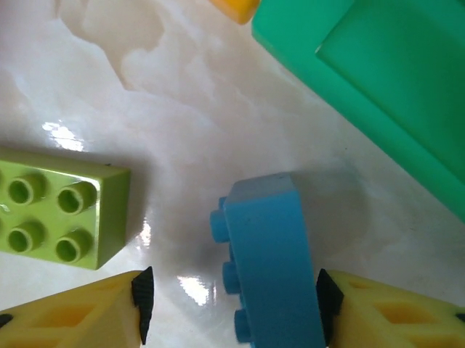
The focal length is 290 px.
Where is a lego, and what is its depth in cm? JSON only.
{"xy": [63, 206], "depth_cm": 8.7}
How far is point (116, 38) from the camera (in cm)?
9.8
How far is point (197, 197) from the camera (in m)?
0.105
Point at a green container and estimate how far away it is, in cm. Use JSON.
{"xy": [383, 59], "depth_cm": 5.4}
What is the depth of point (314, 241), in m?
0.103
